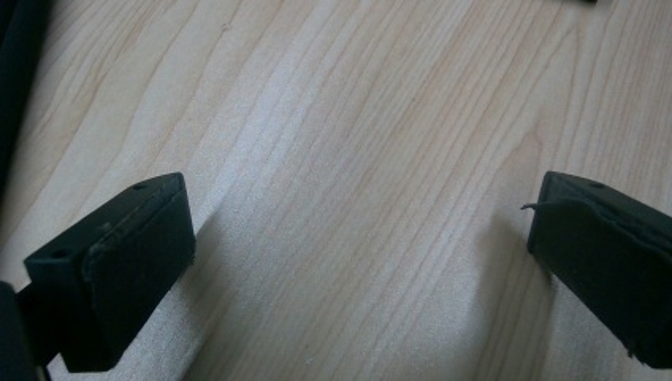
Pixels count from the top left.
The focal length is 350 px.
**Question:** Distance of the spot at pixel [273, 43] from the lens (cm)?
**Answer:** Around 12.6 cm.

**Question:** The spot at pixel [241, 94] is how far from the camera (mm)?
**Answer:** Depth: 116 mm.

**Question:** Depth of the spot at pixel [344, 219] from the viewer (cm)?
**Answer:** Approximately 10.0 cm.

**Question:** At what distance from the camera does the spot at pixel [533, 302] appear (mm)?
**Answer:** The spot at pixel [533, 302] sits about 91 mm away.

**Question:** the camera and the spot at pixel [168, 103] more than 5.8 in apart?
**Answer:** No

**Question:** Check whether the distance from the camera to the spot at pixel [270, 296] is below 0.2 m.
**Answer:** Yes

